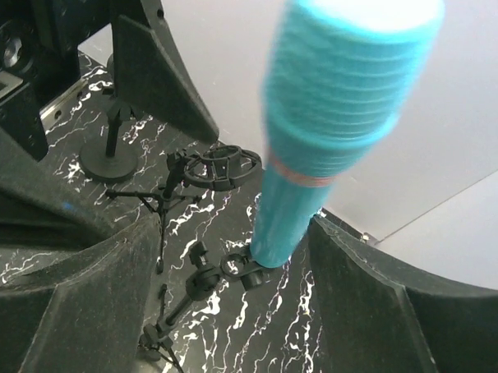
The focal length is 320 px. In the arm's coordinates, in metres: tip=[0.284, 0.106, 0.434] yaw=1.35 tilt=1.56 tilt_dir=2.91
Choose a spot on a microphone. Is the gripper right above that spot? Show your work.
Microphone: pixel (355, 39)
Going straight down, the gripper lands at: (233, 221)
Gap right in the picture ≈ -0.004 m
Gap up in the picture ≈ -0.004 m
Picture right, in the arm's axes = (cos(yaw), sin(yaw)) = (cos(1.35), sin(1.35)) = (0.219, 0.976)
Picture up, in the arm's axes = (-sin(yaw), cos(yaw)) = (-0.976, 0.219)
Move = gap right · picture right + gap up · picture up = -0.004 · (0.219, 0.976) + (-0.004) · (-0.976, 0.219) = (0.003, -0.005) m
New position = tip + move = (0.284, 0.106) + (0.003, -0.005) = (0.287, 0.101) m
Length of the move = √(0.003² + (-0.005)²) = 0.006 m
Lined up (within 0.02 m)? 0.006 < 0.02, so yes
